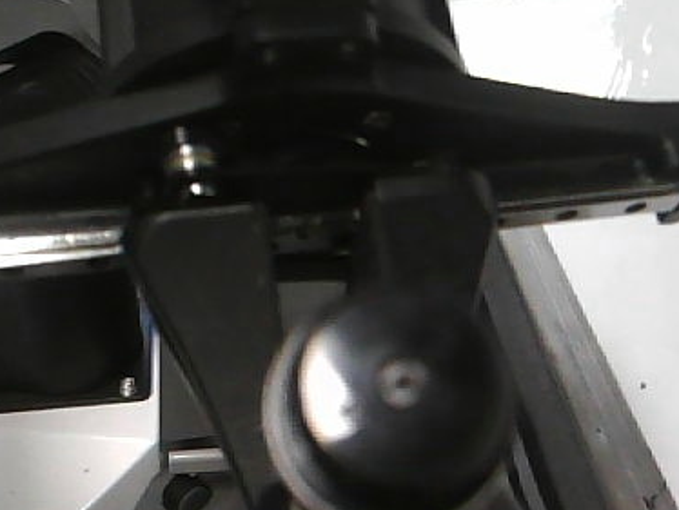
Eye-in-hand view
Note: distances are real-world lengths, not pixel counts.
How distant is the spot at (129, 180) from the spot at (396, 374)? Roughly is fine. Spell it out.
Nine centimetres.

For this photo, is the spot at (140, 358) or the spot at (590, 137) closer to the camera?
The spot at (590, 137).

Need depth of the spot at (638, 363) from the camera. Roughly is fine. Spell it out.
Thirty-one centimetres.

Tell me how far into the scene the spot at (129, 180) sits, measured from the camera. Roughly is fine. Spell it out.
Fifteen centimetres.

